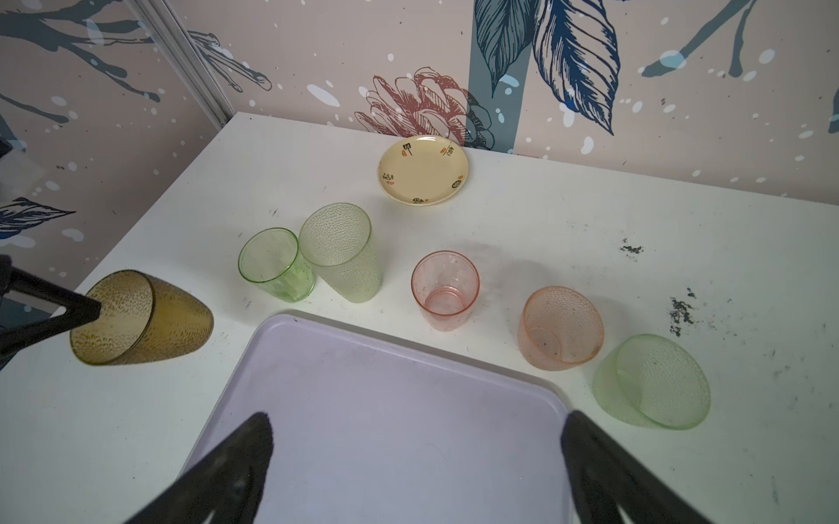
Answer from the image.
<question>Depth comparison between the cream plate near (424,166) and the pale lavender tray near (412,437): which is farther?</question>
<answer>cream plate</answer>
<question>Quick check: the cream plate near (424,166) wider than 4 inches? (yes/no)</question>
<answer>Yes.</answer>
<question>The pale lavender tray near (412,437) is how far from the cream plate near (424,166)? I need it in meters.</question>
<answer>0.38</answer>
